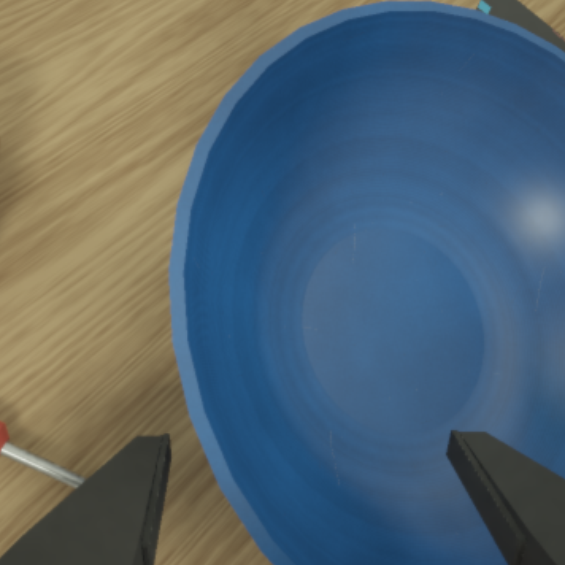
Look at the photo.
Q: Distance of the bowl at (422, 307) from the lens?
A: 17.4 cm.
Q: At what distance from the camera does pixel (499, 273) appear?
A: 18.7 cm.
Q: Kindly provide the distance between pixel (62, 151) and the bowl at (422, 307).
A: 12.5 cm.
